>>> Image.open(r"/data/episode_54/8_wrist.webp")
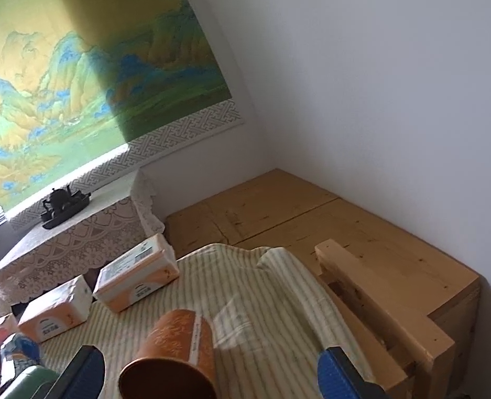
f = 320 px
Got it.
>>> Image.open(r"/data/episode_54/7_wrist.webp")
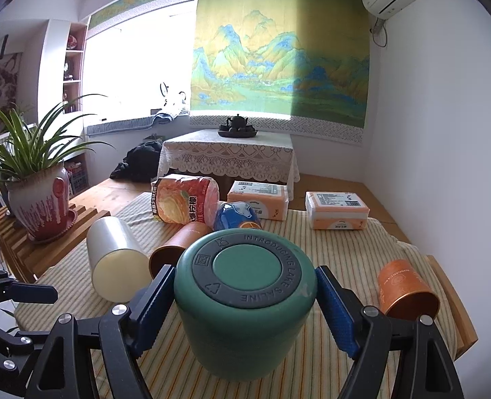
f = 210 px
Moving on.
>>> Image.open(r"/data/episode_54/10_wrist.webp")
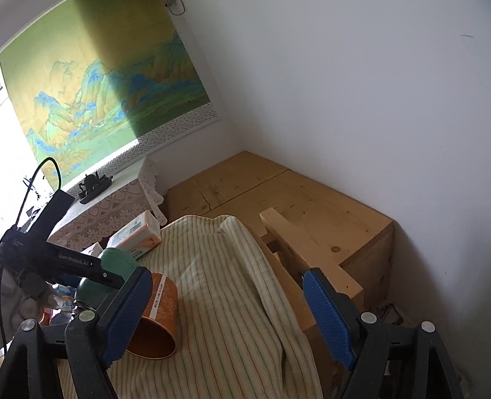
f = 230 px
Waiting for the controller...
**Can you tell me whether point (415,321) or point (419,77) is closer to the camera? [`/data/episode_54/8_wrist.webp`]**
point (415,321)

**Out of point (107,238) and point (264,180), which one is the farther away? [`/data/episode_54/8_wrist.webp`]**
point (264,180)

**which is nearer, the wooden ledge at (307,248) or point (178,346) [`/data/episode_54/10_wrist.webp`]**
point (178,346)

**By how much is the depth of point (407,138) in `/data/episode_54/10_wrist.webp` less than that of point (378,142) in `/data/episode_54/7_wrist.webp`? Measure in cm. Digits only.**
92

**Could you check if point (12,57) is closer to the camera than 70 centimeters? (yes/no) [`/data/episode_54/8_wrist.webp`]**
no

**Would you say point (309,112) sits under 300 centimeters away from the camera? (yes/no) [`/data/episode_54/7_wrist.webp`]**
yes

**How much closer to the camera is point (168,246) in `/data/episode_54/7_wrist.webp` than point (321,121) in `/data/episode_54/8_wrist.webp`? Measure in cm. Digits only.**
95

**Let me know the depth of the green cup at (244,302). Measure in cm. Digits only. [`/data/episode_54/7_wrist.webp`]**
8

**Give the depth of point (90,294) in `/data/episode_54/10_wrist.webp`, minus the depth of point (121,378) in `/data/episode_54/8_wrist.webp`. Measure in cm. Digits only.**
5

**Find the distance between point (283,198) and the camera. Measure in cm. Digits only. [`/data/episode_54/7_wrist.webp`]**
38

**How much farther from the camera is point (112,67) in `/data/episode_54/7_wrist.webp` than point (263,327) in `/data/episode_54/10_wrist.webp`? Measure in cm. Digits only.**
194

